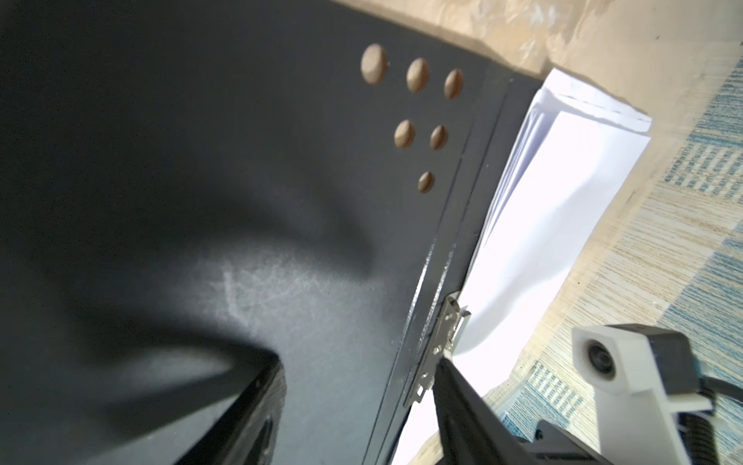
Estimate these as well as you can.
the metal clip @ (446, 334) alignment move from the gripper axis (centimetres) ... 5.0 right, 3.0 down
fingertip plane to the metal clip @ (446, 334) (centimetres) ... 4.4
